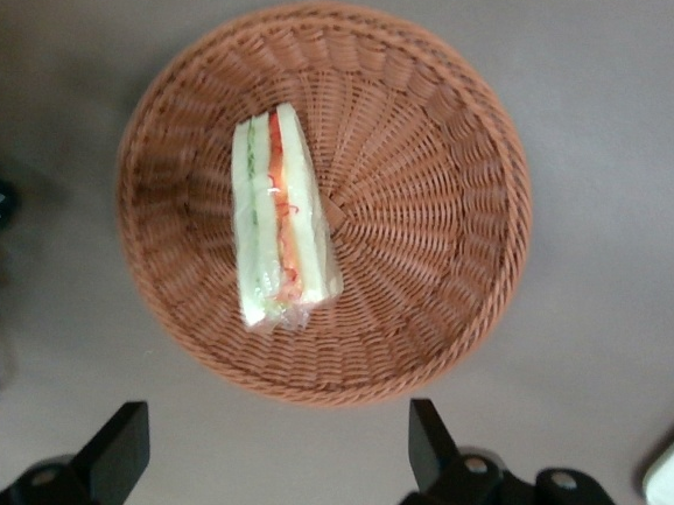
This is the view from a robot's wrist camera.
> The basket — how wide is it in reality? Reply in plain English.
28.9 cm wide.
